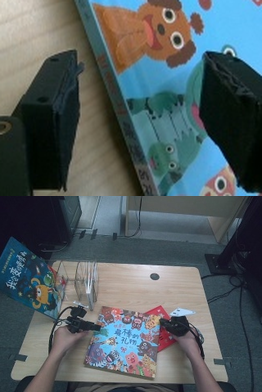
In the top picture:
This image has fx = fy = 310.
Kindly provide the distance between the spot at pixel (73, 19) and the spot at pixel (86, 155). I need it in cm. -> 5.1 centimetres
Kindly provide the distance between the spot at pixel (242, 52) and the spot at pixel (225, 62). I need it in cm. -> 5.4 centimetres
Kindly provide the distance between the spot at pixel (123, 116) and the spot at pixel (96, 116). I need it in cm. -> 1.5 centimetres
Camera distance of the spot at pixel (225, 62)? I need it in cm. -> 9.7 centimetres
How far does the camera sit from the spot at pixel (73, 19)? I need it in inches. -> 4.4 inches
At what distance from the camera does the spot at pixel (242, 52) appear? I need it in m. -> 0.145 metres
